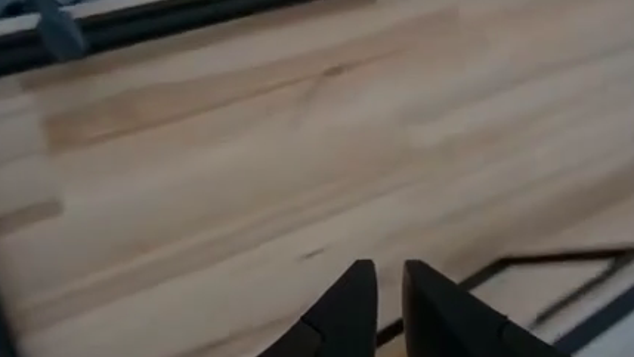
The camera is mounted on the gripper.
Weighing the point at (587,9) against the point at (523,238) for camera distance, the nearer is the point at (523,238).
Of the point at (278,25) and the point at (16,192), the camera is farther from the point at (278,25).
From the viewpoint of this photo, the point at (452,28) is 45 cm away.
